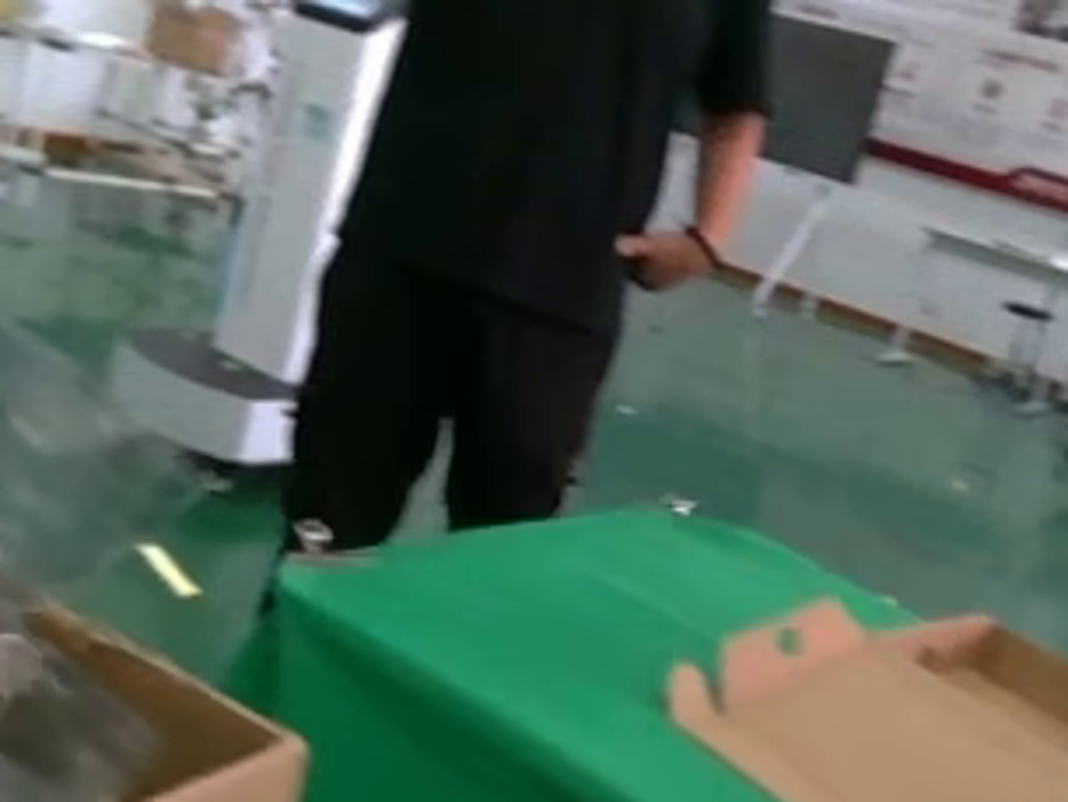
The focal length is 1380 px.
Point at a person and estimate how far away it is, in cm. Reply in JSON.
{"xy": [537, 82], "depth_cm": 163.8}
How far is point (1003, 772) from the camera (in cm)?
100.1
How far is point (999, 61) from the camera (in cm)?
812.2
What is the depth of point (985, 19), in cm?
814.4
